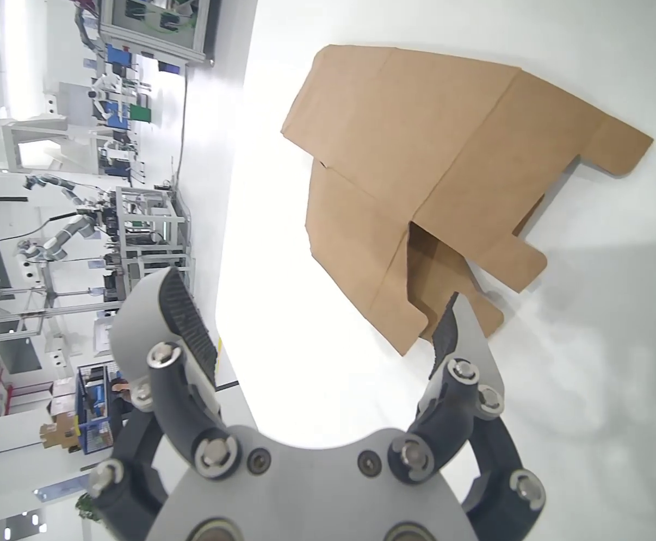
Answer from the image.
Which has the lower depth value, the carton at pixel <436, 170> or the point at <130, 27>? carton at pixel <436, 170>
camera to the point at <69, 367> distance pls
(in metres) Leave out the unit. 4.581
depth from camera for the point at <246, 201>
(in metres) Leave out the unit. 0.396
